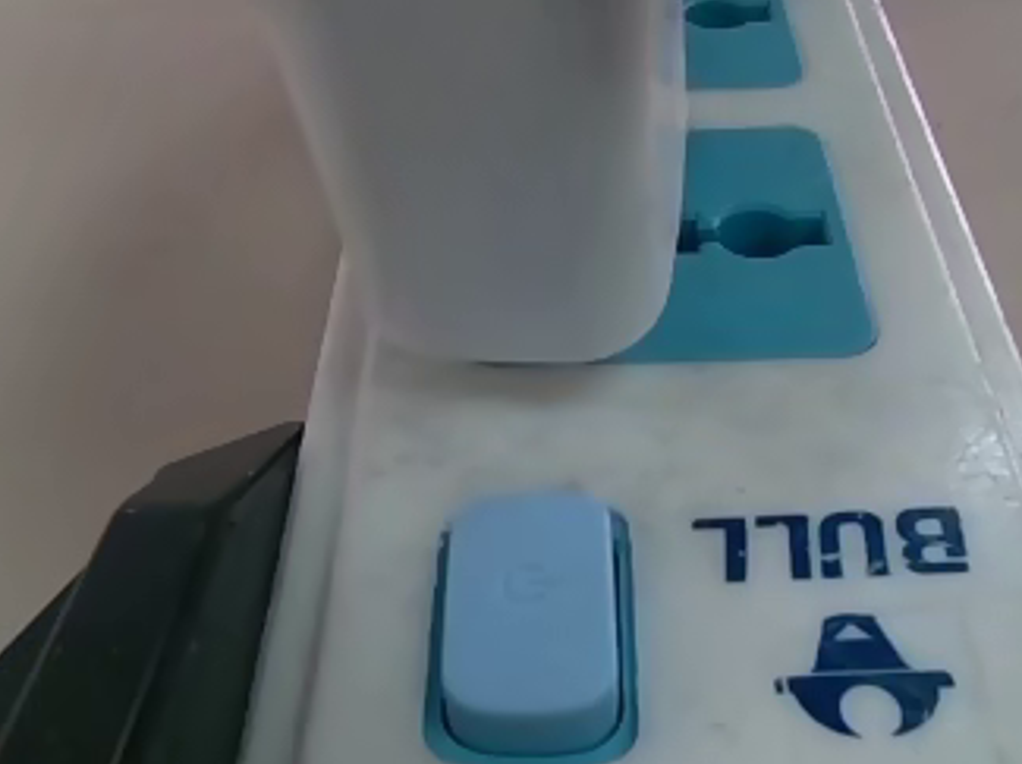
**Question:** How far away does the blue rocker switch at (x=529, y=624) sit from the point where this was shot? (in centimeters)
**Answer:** 7.7

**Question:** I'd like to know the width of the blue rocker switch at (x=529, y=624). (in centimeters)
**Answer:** 1.2

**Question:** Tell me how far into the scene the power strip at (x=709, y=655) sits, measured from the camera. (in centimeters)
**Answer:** 7.8

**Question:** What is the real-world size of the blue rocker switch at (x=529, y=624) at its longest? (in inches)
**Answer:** 0.7

